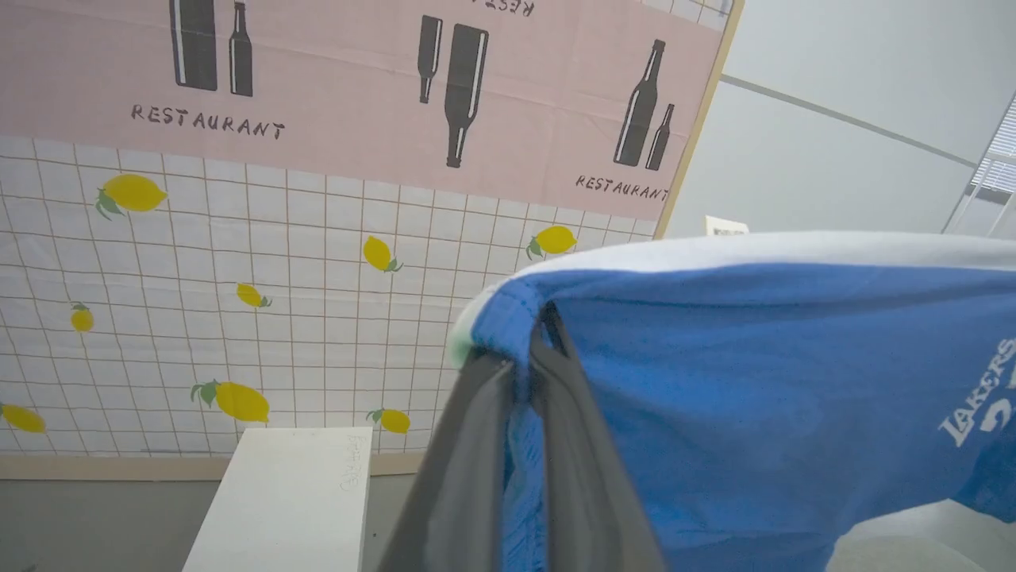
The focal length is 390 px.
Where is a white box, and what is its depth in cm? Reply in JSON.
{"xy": [286, 501], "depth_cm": 56.6}
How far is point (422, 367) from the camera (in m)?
0.69
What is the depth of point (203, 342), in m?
0.57
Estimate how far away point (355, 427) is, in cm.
71.3
